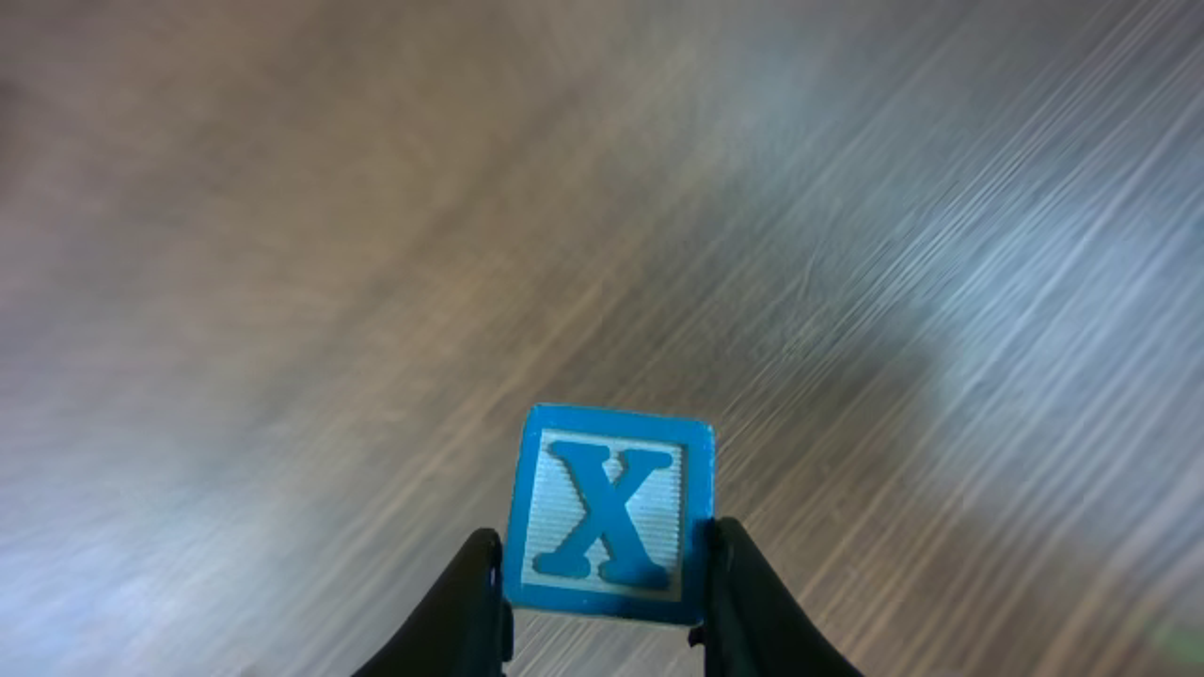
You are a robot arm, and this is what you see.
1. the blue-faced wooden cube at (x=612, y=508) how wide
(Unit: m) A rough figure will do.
0.03 meters
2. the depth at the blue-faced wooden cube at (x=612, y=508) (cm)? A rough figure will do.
9 centimeters
